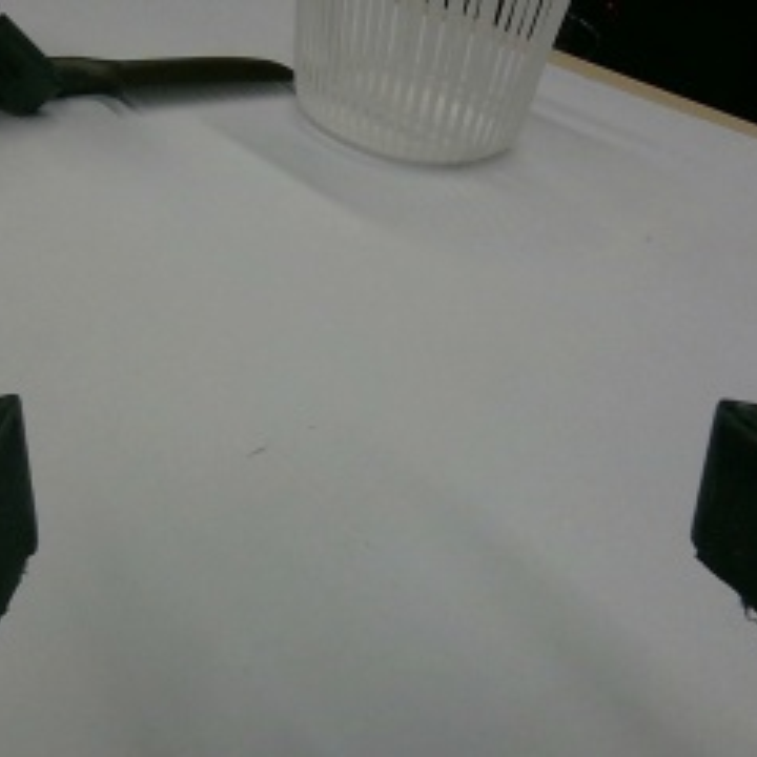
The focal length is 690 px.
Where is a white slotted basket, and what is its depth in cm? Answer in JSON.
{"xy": [421, 70], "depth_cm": 30.6}
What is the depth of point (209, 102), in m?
0.377
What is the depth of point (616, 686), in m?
0.156
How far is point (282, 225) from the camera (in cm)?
29.1
